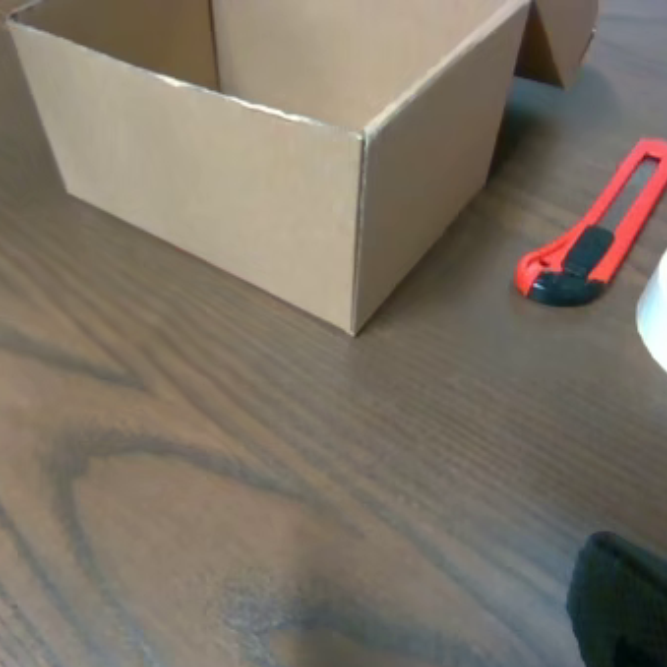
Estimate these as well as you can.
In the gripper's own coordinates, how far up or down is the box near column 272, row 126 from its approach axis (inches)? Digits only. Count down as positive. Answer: -2.0
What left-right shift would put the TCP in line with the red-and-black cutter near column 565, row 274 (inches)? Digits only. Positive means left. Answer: -5.3
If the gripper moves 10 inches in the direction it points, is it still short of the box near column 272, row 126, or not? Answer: No.
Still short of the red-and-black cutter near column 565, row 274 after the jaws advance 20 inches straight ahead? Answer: No.
